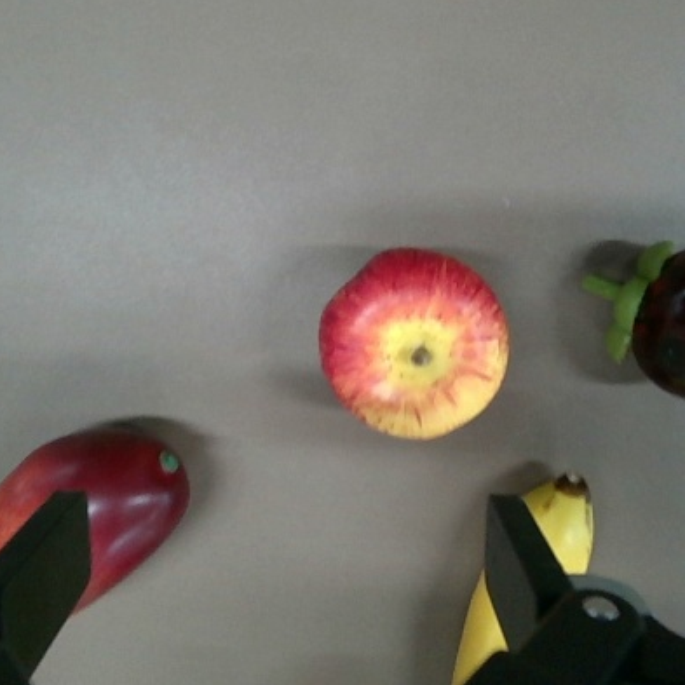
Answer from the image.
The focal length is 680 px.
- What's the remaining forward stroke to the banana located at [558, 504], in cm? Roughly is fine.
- 11 centimetres
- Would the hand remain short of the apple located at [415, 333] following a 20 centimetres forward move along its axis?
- No
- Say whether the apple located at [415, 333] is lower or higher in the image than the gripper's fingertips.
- Higher
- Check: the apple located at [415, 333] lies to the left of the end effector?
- No
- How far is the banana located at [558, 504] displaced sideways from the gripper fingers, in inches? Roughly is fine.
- 4 inches right
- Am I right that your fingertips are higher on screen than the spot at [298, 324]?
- No
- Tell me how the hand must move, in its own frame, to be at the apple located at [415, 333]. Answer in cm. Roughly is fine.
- 4 centimetres right, then 3 centimetres up, then 8 centimetres forward
